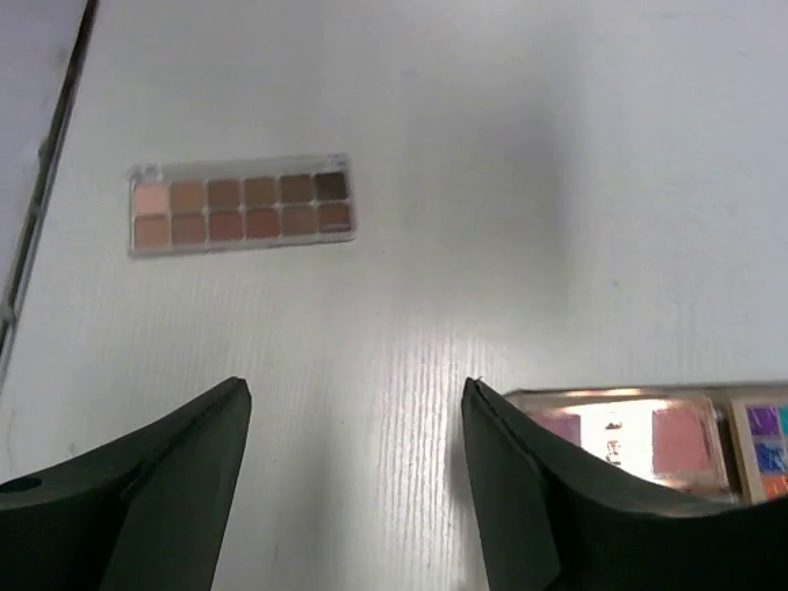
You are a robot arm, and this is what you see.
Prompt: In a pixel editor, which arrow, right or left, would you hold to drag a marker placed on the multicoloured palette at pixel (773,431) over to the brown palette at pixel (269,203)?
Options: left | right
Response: left

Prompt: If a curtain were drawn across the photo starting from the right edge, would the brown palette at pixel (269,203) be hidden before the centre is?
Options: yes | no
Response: no

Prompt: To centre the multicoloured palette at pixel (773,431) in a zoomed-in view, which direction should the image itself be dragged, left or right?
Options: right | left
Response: left

